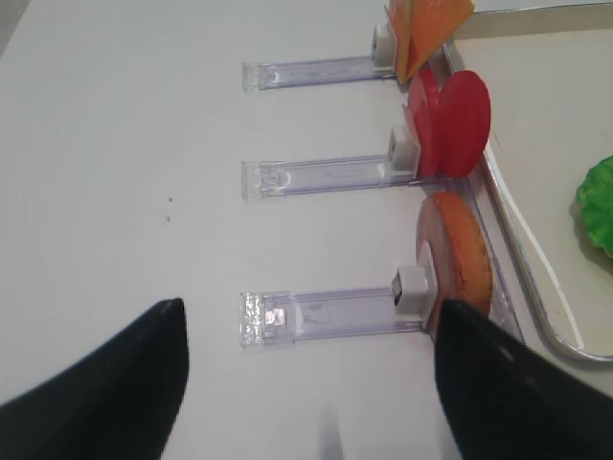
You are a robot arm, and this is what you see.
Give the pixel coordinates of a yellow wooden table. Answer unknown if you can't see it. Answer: unknown
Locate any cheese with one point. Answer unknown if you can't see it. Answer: (426, 23)
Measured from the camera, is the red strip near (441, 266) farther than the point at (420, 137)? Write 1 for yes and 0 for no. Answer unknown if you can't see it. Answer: unknown
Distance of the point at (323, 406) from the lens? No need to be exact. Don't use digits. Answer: two hundred ninety-six millimetres
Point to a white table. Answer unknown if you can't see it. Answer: (125, 144)
